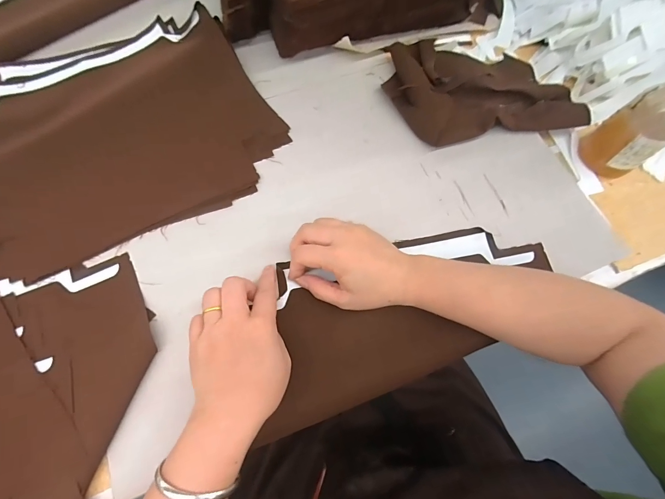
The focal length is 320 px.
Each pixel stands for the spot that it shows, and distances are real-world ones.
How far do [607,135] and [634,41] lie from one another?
11.6cm

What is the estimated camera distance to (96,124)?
39.2cm

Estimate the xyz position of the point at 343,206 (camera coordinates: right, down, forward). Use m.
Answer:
(0.013, -0.051, 0.369)

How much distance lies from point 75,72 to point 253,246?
338 mm

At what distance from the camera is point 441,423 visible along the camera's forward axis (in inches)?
15.93

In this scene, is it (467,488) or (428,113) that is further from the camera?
(428,113)

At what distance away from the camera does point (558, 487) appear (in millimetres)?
233

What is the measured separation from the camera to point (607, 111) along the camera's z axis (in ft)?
1.309

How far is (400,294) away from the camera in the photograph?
0.941 ft

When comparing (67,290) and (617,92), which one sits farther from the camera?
(617,92)

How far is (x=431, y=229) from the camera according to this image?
1.200 feet

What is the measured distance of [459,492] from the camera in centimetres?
26.8

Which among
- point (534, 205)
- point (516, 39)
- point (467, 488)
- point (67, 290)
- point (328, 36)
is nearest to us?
point (467, 488)

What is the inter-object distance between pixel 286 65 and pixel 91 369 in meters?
0.421

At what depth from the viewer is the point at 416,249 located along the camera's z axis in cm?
41.2

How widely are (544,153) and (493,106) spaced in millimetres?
84

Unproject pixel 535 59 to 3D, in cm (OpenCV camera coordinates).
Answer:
(28.9, -27.0, 44.9)

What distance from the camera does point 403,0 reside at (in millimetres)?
404

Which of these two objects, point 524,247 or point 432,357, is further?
point 524,247

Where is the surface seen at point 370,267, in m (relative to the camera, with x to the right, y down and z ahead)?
(0.034, 0.016, 0.283)

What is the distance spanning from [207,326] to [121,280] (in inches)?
5.14

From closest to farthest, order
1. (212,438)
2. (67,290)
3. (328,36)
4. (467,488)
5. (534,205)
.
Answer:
1. (212,438)
2. (467,488)
3. (67,290)
4. (534,205)
5. (328,36)

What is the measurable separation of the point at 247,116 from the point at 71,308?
0.287 metres
